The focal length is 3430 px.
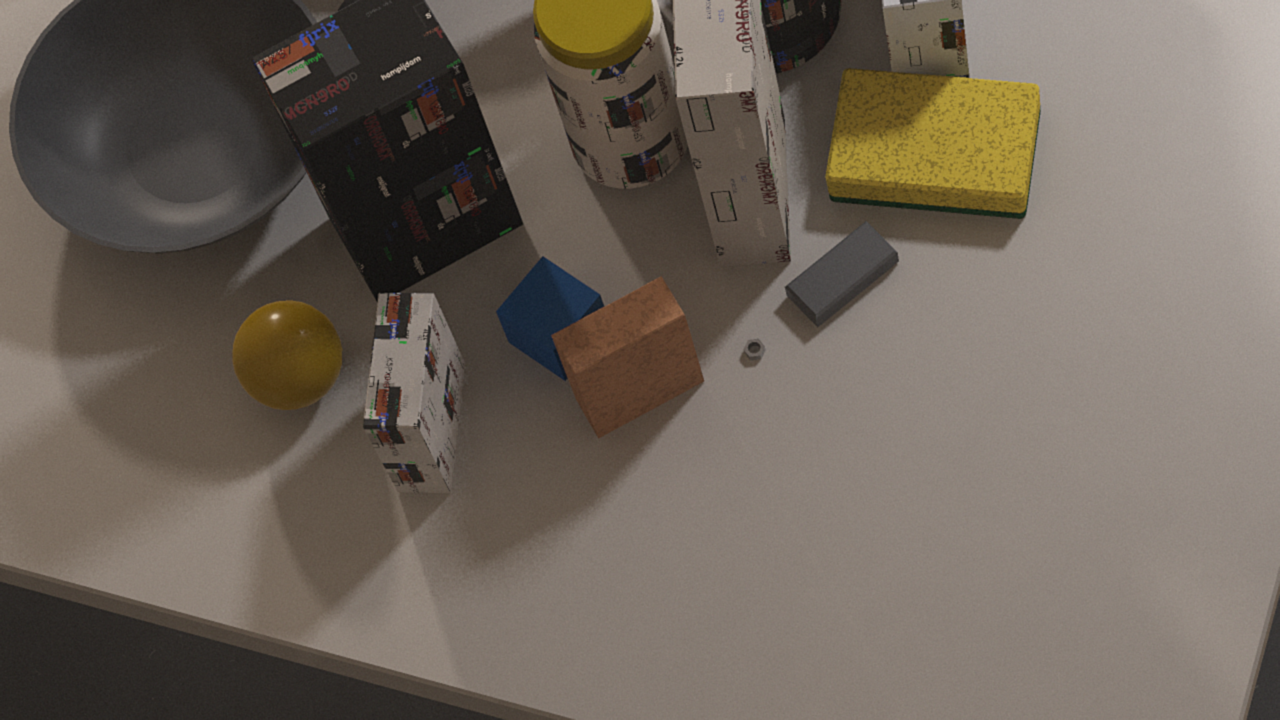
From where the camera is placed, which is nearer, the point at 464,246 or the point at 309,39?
the point at 309,39

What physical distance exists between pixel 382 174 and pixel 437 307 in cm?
7.3

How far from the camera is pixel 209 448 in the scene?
1.79 metres

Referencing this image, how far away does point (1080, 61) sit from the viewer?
5.949 ft

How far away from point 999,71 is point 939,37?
2.42 inches

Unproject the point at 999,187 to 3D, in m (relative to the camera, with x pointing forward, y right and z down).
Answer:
(1.760, 0.185, -0.089)

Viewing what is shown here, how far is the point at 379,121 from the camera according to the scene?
166.5 centimetres

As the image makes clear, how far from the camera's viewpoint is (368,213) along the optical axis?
1.73 m

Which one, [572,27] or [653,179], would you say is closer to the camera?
[572,27]

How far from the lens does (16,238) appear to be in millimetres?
1858

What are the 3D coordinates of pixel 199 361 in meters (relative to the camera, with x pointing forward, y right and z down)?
(1.812, -0.233, 0.001)

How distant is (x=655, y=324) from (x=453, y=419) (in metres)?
0.13

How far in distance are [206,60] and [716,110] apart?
0.37m

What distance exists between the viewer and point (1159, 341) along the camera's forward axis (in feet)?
5.71

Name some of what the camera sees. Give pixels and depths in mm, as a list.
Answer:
- box [391, 139]: 1684 mm
- block [545, 312]: 1752 mm

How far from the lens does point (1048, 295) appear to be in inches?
69.30

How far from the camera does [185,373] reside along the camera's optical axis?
71.26 inches
